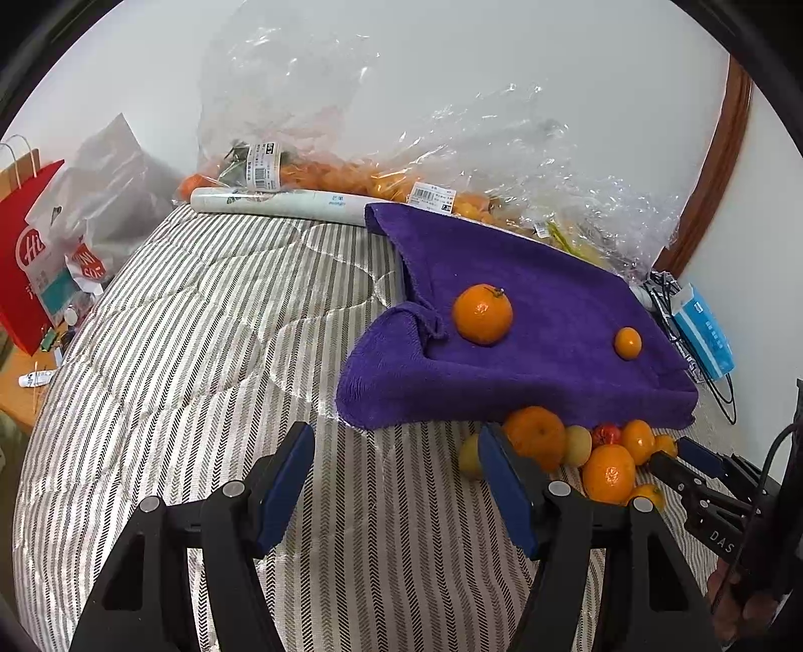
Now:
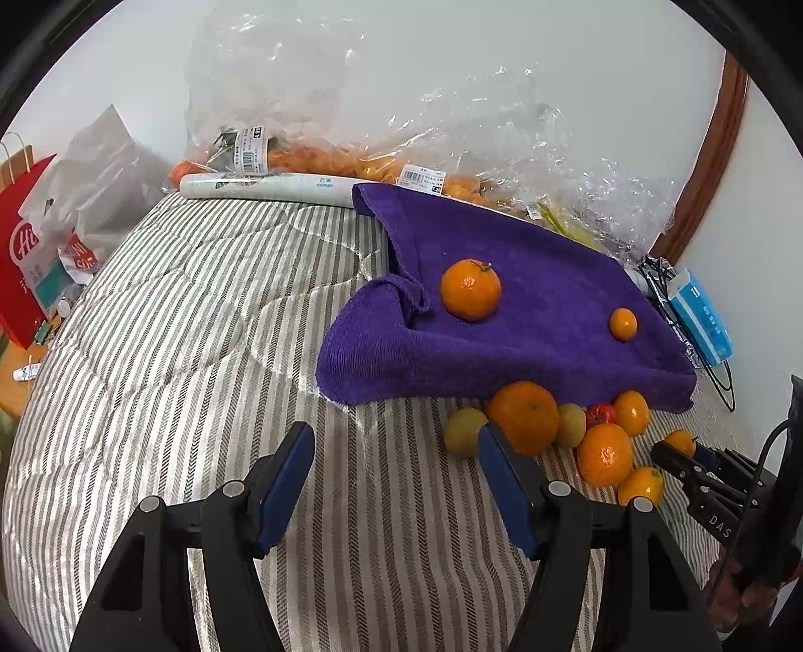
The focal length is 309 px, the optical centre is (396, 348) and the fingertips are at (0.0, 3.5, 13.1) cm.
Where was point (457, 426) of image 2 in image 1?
[470, 449]
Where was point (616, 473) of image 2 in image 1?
[619, 492]
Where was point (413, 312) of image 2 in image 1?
[429, 338]
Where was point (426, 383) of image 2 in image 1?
[440, 408]
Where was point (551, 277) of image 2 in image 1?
[558, 297]
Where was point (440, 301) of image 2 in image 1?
[453, 326]
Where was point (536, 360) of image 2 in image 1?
[544, 382]
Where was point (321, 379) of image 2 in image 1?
[341, 405]
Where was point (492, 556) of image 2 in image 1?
[502, 571]
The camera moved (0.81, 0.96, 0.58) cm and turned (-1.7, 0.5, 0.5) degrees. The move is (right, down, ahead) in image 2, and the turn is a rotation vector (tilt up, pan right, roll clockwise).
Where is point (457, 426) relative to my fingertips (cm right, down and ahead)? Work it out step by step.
Match in image 1: (470, 449)
Lens distortion: too large to triangulate
Depth by eye ≈ 14.7 cm
Right of the camera = (x - centre x) × depth / focal length = (457 - 396) × 14.7 / 309 = 2.9 cm
Down from the camera = (y - centre y) × depth / focal length = (426 - 348) × 14.7 / 309 = 3.7 cm
From the fingertips = (right, down, depth) - fingertips = (2.9, 3.7, 14.7) - (0.0, 3.5, 13.1) = (2.9, 0.2, 1.6) cm
If I closed now, would that point be between the fingertips? maybe
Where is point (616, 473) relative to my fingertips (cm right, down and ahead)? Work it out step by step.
Match in image 1: (619, 492)
Lens distortion: too large to triangulate
Depth by eye ≈ 13.6 cm
Right of the camera ≈ 12.9 cm
Down from the camera ≈ 7.3 cm
From the fingertips = (right, down, depth) - fingertips = (12.9, 7.3, 13.6) - (0.0, 3.5, 13.1) = (12.9, 3.8, 0.5) cm
If I closed now, would that point be between the fingertips? no
